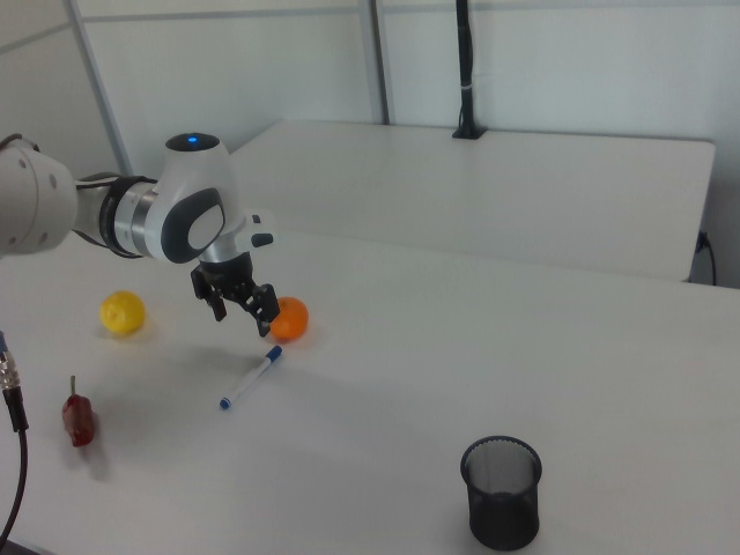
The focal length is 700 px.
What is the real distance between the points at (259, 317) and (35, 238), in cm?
45.8
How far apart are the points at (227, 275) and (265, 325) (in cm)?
11.7
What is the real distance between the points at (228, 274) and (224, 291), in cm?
7.0
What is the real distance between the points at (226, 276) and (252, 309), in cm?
7.9
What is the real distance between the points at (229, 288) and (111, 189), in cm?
25.2
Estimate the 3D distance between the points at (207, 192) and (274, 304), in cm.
24.1
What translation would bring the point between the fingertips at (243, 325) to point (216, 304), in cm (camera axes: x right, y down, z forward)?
-4.2, -3.5, -0.7
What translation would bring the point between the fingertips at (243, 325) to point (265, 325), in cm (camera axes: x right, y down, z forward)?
4.3, -0.3, -4.3
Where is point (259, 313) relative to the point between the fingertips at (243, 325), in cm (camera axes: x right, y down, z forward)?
3.5, -2.2, -5.5
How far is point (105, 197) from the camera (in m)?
0.903
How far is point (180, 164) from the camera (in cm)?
90.1
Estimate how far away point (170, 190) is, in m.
0.887
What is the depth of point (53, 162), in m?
0.693
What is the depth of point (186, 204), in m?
0.886
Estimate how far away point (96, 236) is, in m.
0.919
